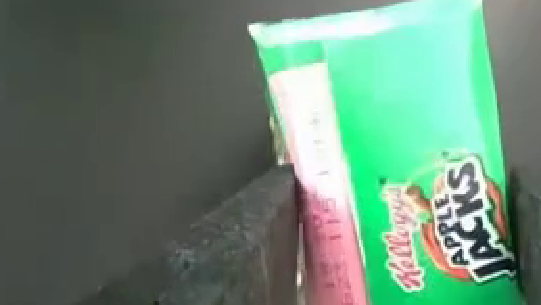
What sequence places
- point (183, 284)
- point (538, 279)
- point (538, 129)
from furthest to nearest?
point (538, 129) → point (538, 279) → point (183, 284)

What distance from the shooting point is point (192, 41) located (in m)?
0.267

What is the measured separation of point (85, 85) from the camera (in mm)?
267

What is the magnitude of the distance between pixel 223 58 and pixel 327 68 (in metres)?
0.171

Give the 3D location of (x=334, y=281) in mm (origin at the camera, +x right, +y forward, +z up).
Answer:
(10, 93, -19)

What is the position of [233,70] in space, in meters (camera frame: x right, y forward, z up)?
(-0.015, 0.266, 0.035)

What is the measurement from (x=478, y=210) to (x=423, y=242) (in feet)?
0.034

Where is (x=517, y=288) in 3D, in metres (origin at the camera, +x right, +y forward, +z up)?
(0.037, 0.093, -0.021)

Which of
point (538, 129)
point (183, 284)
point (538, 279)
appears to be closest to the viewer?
point (183, 284)

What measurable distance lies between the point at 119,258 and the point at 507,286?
201mm

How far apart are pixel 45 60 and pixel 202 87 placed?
65mm

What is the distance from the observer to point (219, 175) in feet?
0.873

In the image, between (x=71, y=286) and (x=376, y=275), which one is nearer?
(x=376, y=275)

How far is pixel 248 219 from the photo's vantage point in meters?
0.084

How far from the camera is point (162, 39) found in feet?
0.876

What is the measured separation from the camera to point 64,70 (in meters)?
0.268

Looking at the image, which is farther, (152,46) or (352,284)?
(152,46)

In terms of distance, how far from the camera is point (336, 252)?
0.307 ft

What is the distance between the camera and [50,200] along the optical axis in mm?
267

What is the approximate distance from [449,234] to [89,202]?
0.202m

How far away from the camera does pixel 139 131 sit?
0.876 feet

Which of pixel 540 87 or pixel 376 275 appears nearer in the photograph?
pixel 376 275

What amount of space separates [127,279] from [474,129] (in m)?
0.057
